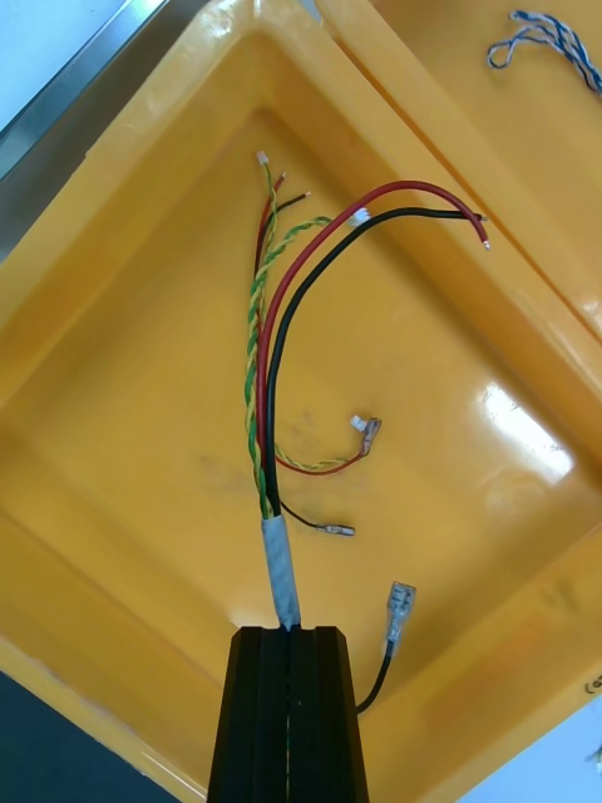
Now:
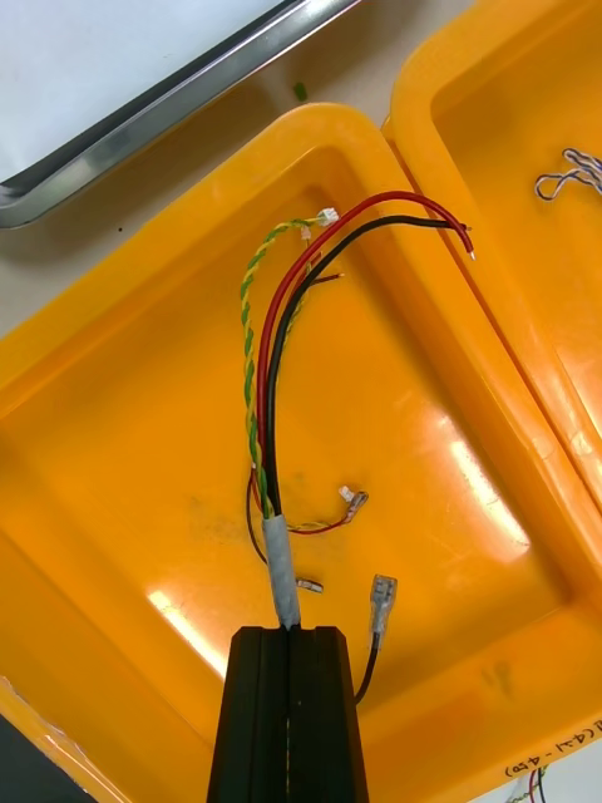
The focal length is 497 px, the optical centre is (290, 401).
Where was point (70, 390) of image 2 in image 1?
[62, 366]
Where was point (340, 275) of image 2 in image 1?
[306, 194]
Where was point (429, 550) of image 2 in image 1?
[459, 471]
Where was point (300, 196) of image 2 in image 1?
[249, 120]
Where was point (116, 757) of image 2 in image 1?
[169, 736]
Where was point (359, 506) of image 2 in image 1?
[374, 433]
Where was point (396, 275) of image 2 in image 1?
[358, 170]
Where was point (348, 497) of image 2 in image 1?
[360, 426]
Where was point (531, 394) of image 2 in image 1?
[521, 254]
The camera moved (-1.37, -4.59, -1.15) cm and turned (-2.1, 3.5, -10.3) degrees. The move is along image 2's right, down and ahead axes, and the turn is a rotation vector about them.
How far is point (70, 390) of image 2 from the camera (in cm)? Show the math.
In image 1: (62, 366)
Lens distortion: small
With the camera's turn undone = (62, 366) rotated by (2.1, -3.5, 10.3) degrees = (35, 302)
Shift in y = 302 - 390 = -88 px
Pixels from centre = 302 - 401 = -99 px
Depth = (focal length * move down - pixels from centre * move ahead) / shift = (497 * (-4.59) - (-99) * (-1.15)) / (-88) = (-2281.23 - 113.85) / (-88) = -2395.08 / (-88) = 27.2 cm
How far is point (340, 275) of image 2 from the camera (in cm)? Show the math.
In image 1: (306, 194)
Lens distortion: small
With the camera's turn undone = (306, 194) rotated by (2.1, -3.5, 10.3) degrees = (315, 176)
Shift in y = 176 - 275 = -99 px
Pixels from centre = 176 - 401 = -225 px
Depth = (focal length * move down - pixels from centre * move ahead) / shift = (497 * (-4.59) - (-225) * (-1.15)) / (-99) = (-2281.23 - 258.75) / (-99) = -2539.98 / (-99) = 25.7 cm
